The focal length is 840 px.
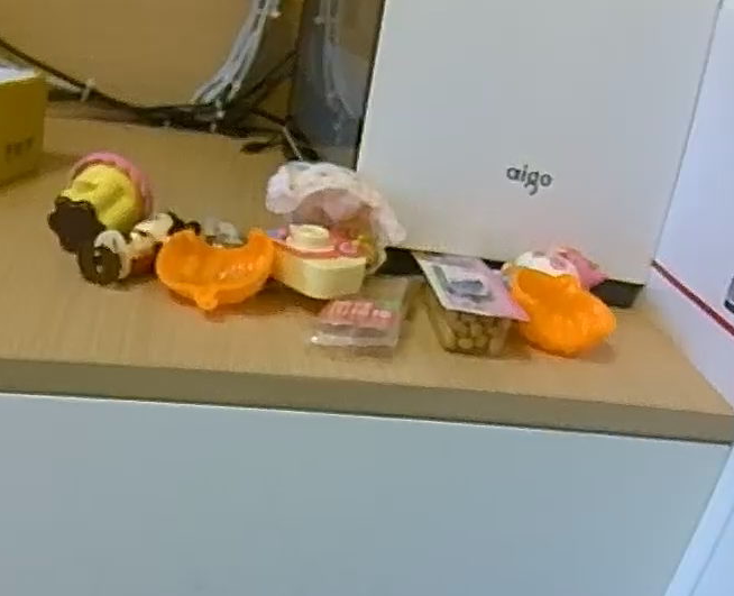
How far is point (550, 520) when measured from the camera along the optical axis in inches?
16.76

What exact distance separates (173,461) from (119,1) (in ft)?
1.848

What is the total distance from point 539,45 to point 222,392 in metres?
0.268

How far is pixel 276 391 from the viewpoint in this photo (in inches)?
14.87

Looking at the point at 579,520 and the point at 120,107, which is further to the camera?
the point at 120,107

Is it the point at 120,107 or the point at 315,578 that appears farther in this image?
the point at 120,107

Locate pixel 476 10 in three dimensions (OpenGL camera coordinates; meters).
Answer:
(0.063, 0.165, -0.458)

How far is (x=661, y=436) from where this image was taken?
16.48 inches

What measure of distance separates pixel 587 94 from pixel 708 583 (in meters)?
0.288

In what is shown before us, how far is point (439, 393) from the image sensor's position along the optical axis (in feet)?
1.282

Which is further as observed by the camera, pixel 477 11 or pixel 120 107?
pixel 120 107

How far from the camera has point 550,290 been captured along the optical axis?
17.65 inches

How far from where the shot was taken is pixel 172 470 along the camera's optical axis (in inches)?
15.04

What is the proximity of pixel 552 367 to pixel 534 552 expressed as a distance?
0.101m

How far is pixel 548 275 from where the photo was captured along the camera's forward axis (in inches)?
17.80

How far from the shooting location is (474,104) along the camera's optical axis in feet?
1.570

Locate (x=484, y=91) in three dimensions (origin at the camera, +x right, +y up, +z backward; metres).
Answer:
(0.068, 0.121, -0.475)

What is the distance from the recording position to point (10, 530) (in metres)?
0.380

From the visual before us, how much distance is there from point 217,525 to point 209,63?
55.5 cm

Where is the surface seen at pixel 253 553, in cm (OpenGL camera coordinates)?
(-5.7, -12.8, -40.7)

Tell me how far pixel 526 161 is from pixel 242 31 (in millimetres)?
400
